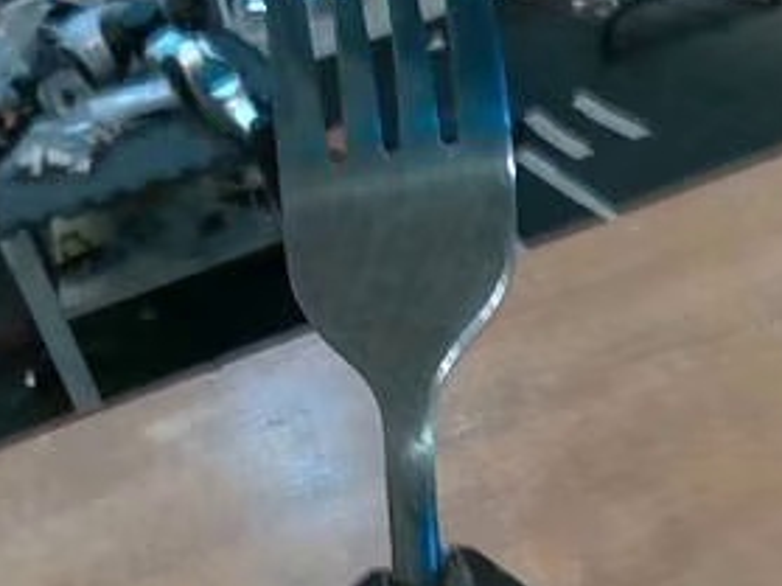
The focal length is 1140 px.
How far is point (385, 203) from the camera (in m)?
0.12
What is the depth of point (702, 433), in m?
0.38
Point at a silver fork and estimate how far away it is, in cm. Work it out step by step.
Pixel: (402, 217)
Endpoints: (285, 213), (514, 193)
Span in pixels = sqrt((514 - 285)**2 + (213 - 193)**2) = 230 px
Actual span ~ 2.4 cm
Distance from the camera = focal length * actual span / span in pixels = 1140 * 2.4 / 230 = 11.9 cm
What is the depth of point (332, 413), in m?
0.46
